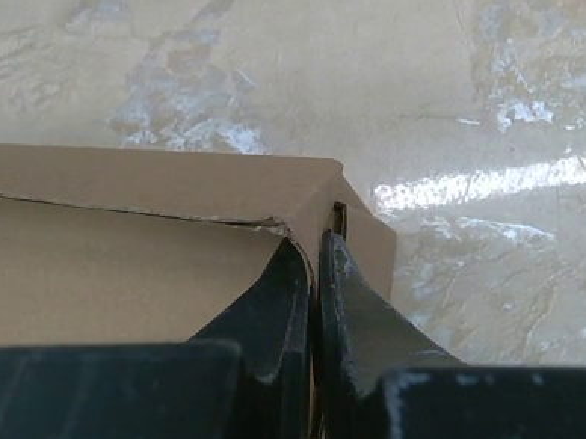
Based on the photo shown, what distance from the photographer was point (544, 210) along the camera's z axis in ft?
1.01

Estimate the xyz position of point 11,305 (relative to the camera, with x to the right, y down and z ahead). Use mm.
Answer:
(-78, 24, 171)

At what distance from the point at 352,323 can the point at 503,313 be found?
244mm

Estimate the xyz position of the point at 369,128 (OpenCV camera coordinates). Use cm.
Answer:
(4.4, -5.2, 33.6)

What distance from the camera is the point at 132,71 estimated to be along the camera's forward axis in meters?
0.38

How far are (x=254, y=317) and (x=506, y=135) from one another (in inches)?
10.32

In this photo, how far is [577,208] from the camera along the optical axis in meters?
0.30

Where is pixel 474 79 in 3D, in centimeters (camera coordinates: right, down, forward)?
(10.2, -7.9, 32.4)

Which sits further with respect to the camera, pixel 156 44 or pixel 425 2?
pixel 156 44

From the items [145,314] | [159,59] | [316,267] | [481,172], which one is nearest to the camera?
[316,267]

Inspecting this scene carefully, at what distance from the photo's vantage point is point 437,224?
32.2cm

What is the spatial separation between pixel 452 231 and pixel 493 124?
0.06 metres

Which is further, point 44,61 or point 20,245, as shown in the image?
point 44,61

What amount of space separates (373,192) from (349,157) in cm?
2.5

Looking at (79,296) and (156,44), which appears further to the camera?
(156,44)

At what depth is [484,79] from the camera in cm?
32.3

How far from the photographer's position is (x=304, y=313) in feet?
0.32

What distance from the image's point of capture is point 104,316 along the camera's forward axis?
163 mm

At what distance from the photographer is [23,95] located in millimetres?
396

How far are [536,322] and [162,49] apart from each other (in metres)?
0.27

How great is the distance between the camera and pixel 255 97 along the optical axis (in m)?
0.35

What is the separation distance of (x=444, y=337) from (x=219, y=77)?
20.1cm

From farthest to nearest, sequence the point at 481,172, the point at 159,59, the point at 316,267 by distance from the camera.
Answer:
the point at 159,59, the point at 481,172, the point at 316,267
